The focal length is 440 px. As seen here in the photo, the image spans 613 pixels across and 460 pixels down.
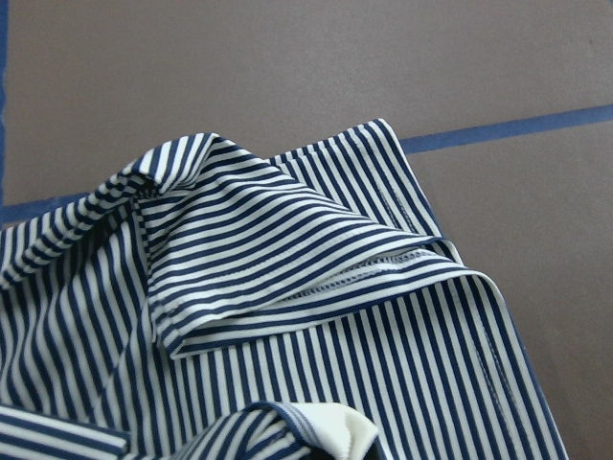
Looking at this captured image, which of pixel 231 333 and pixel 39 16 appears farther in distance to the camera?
pixel 39 16

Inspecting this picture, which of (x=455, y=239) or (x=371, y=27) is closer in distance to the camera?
(x=455, y=239)

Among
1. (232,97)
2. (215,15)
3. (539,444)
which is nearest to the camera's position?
(539,444)

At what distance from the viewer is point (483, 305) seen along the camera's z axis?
0.212m

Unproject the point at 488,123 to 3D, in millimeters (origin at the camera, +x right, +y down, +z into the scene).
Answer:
(105, -61, 256)

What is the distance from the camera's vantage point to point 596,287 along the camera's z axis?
0.222 metres

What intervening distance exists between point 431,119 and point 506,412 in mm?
157

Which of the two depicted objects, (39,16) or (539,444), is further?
(39,16)

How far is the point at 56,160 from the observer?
0.237 metres

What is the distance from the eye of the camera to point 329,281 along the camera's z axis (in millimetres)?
210

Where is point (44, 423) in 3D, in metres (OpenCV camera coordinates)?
(-0.100, 0.074, 0.168)

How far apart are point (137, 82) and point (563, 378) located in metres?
0.272

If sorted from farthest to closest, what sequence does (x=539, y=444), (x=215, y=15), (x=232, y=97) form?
(x=215, y=15) → (x=232, y=97) → (x=539, y=444)

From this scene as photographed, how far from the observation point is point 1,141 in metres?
0.240

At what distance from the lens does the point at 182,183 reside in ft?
0.713

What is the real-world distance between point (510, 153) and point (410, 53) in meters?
0.087

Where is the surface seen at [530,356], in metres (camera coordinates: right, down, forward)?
(0.105, 0.061, 0.209)

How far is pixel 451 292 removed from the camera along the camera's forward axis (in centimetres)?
21.5

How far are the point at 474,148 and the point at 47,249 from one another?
0.743ft

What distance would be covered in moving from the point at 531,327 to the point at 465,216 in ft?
0.206

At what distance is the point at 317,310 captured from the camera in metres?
0.210

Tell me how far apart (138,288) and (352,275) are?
0.101m

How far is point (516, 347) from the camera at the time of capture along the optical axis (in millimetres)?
204
